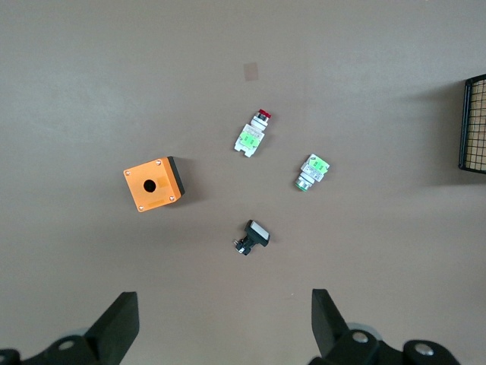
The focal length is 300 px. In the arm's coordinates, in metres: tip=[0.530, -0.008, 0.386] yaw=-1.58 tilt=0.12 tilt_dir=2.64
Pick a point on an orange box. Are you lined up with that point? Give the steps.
Orange box: at (154, 182)
Where the gripper would land: (252, 178)
Gap right in the picture ~ -0.160 m
Gap up in the picture ~ 0.006 m
Picture right, in the arm's axes = (cos(yaw), sin(yaw)) = (cos(-1.58), sin(-1.58)) = (-0.009, -1.000)
Picture up, in the arm's axes = (-sin(yaw), cos(yaw)) = (1.000, -0.009)
Move = gap right * picture right + gap up * picture up = -0.160 * (-0.009, -1.000) + 0.006 * (1.000, -0.009) = (0.007, 0.160) m
Goal = tip + move = (0.530, -0.008) + (0.007, 0.160) = (0.537, 0.152) m
Length of the move = sqrt(0.007**2 + 0.160**2) = 0.160 m
Lined up (within 0.02 m)? 0.160 >= 0.02, so no
